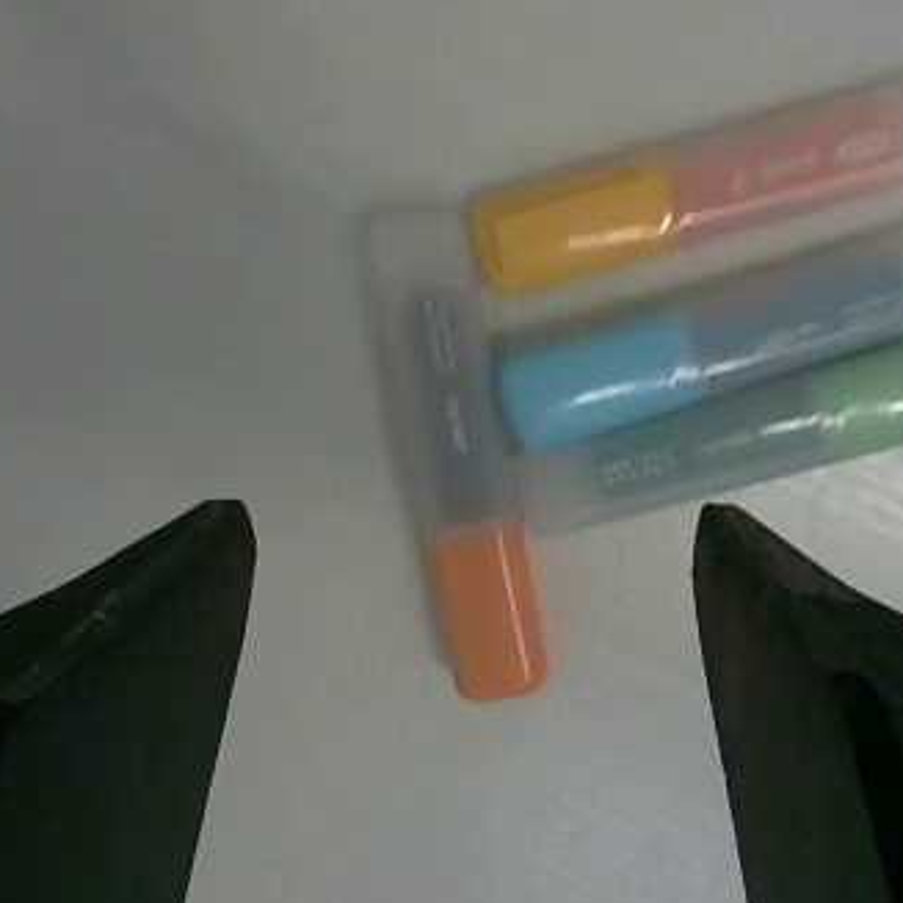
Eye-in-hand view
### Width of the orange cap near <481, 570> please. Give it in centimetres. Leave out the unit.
2.3

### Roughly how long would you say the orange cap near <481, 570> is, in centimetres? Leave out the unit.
4.1

